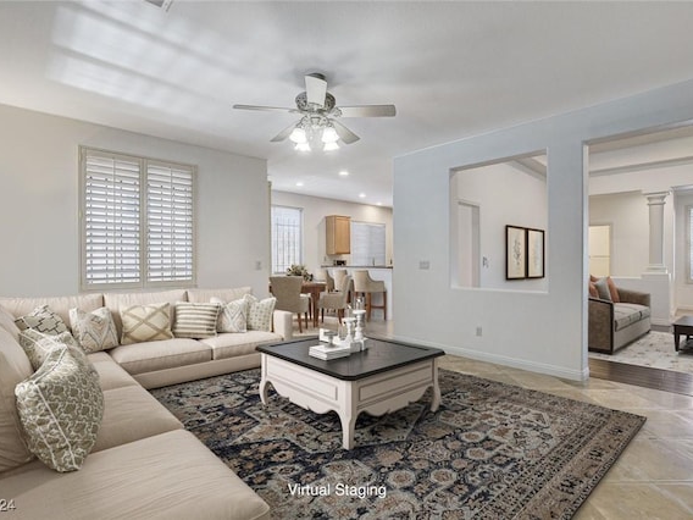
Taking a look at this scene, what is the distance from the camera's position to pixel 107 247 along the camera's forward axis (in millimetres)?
4214

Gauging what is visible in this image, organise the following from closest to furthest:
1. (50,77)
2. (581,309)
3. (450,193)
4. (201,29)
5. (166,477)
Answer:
(166,477)
(201,29)
(50,77)
(581,309)
(450,193)

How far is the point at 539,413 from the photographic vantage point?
293cm

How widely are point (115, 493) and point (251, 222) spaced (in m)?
4.39

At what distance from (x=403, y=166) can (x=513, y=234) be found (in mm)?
2784

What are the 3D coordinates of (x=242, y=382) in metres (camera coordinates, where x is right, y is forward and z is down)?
(-0.96, 3.51, 1.12)

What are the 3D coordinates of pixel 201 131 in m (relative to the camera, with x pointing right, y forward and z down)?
(-1.64, 4.32, -1.46)

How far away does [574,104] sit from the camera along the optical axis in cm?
366

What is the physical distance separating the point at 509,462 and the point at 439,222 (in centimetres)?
315

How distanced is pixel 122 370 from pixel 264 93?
2.49 m

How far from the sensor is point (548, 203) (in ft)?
13.2

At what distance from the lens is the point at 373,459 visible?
2.22 meters

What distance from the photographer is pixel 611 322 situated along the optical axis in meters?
4.71

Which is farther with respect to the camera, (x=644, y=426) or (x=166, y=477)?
(x=644, y=426)

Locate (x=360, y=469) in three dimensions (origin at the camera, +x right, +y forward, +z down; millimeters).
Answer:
(76, 2116, 1147)

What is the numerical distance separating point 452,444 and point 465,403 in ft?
2.48

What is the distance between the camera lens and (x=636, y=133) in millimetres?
3507

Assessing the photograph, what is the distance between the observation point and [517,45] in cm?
266

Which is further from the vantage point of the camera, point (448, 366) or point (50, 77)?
point (448, 366)

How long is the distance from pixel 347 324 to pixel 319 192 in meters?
5.73

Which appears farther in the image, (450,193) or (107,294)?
(450,193)

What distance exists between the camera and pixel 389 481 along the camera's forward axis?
6.59 ft

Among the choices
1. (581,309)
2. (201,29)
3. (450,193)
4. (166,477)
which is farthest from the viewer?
(450,193)
